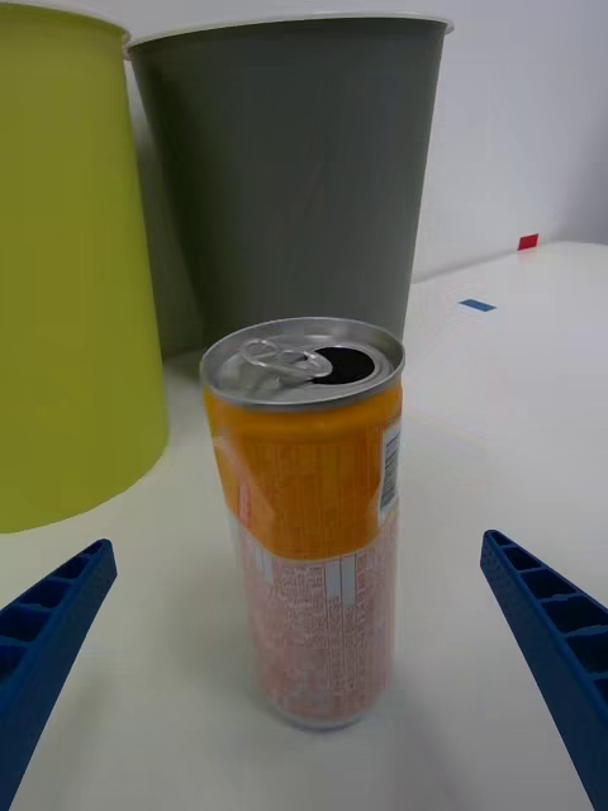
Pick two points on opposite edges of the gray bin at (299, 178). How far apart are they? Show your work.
True size ≈ 16.6 cm
Edge pixels: (168, 186), (424, 174)
Size in the image = √((424 − 168)² + (186 − 174)²) = 256 px
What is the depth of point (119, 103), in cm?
23.3
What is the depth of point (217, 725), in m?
0.171
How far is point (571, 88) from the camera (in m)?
0.634
